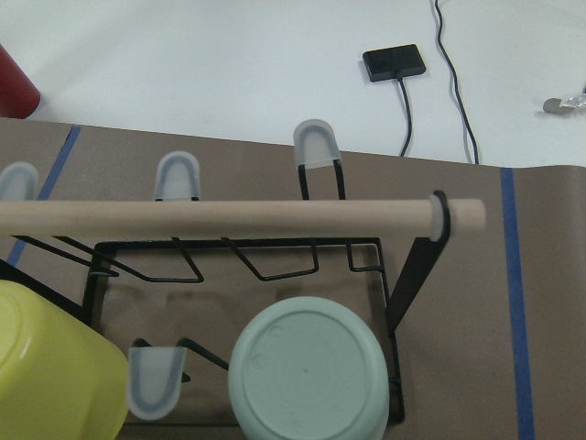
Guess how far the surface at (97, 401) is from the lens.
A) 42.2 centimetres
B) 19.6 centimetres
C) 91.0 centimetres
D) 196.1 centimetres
B
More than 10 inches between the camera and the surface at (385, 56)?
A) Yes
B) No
A
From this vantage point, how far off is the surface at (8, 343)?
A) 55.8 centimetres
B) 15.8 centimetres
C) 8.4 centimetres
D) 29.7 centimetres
B
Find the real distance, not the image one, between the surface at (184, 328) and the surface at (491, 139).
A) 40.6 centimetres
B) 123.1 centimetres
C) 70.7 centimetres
A
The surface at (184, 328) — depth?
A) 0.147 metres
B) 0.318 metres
B
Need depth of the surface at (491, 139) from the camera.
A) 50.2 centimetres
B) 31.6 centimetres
A
